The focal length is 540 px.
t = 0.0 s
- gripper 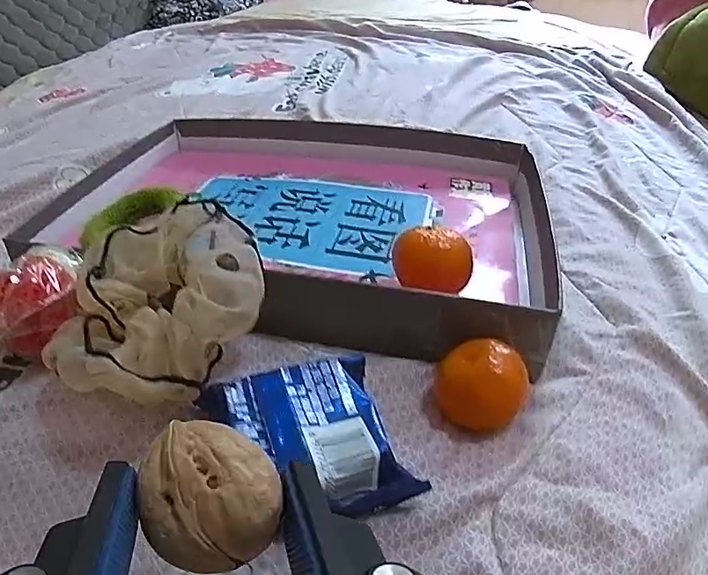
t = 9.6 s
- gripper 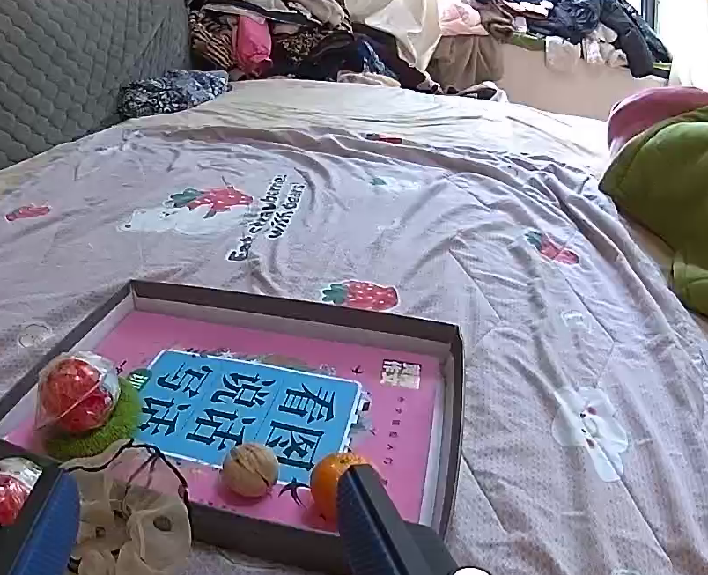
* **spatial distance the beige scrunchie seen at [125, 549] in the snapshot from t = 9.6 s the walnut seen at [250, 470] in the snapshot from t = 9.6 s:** 9.4 cm
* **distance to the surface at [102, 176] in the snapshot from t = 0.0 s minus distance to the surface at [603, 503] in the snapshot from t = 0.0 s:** 18.5 cm
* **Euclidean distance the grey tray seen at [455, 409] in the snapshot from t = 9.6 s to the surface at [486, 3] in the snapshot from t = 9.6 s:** 275.5 cm
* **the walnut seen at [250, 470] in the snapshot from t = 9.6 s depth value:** 28.9 cm
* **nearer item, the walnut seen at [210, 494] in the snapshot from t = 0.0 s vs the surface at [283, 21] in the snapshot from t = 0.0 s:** the walnut seen at [210, 494] in the snapshot from t = 0.0 s
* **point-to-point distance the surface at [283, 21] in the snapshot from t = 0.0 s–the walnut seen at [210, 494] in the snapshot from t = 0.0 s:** 98.3 cm
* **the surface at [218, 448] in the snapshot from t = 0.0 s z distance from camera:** 10.5 cm
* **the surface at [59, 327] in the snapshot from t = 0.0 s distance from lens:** 18.9 cm
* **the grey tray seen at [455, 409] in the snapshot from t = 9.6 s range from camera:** 36.1 cm
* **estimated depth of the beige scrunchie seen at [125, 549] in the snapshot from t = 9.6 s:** 20.6 cm
